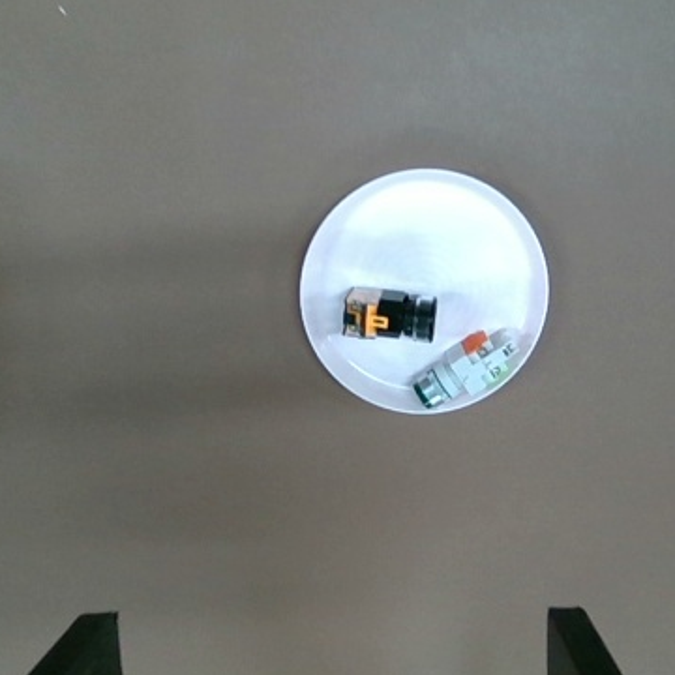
What is the separation between the fingertips and the white plate located at (434,233)? (in metres) Number only.
0.408
